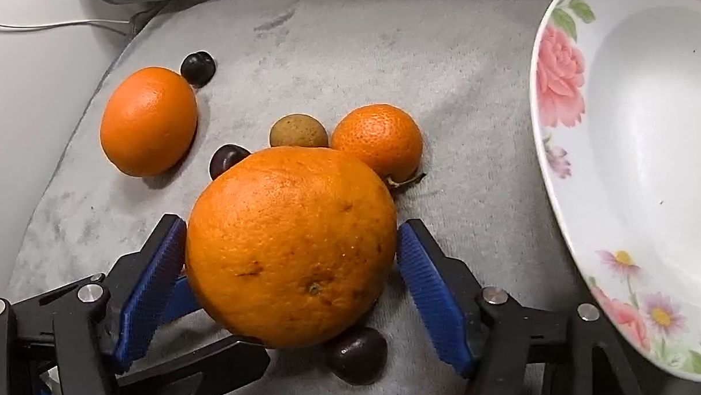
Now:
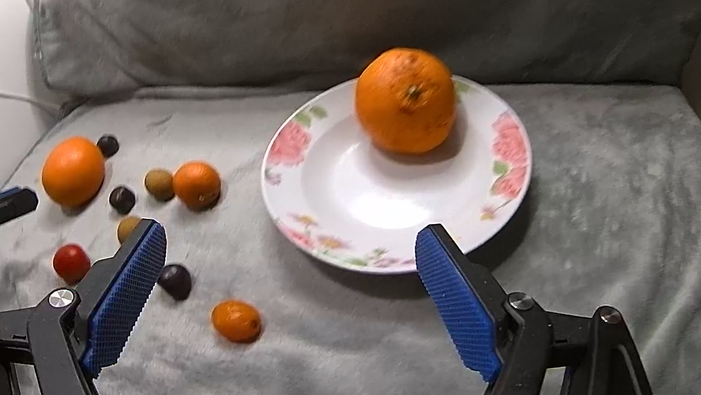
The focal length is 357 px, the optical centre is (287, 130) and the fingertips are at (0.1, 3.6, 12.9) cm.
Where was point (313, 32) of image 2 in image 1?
out of view
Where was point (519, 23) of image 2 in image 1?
out of view
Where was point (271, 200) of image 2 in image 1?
[566, 214]
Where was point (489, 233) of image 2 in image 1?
out of view
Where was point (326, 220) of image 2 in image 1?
[648, 259]
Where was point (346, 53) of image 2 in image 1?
out of view
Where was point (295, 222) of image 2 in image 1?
[610, 269]
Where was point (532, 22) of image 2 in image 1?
out of view
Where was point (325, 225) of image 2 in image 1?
[649, 272]
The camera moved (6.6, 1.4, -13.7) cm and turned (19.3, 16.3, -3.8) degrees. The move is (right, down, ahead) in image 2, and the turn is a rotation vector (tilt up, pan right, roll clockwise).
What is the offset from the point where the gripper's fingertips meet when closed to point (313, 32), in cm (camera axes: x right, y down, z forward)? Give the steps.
Same point in image 1: out of view, so can't triangulate
Depth by eye ≈ 30.6 cm
Right of the camera ≈ 2.2 cm
Down from the camera ≈ -8.6 cm
Offset = (right, down, depth) - fingertips = (2.2, -8.6, 30.6) - (0.1, 3.6, 12.9) = (2.1, -12.2, 17.7) cm
If I closed now, would that point be between the fingertips? no
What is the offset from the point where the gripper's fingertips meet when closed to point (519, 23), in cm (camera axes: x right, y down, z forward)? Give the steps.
Same point in image 1: out of view, so can't triangulate
Depth by eye ≈ 24.2 cm
Right of the camera ≈ 19.4 cm
Down from the camera ≈ -8.9 cm
Offset = (right, down, depth) - fingertips = (19.4, -8.9, 24.2) - (0.1, 3.6, 12.9) = (19.3, -12.5, 11.3) cm
If I closed now, would that point be between the fingertips? no
